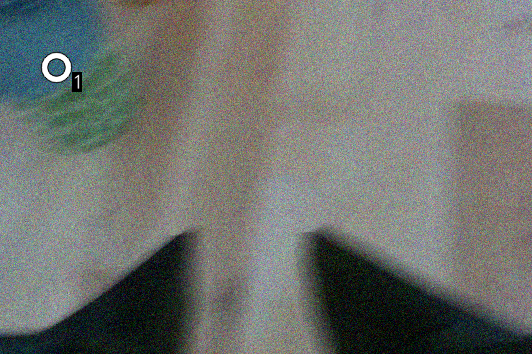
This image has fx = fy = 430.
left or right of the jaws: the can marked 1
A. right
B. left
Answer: B
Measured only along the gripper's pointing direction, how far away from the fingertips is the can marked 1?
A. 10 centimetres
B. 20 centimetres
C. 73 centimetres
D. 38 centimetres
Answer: A
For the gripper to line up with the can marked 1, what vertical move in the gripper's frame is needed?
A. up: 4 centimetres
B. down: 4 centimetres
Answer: A
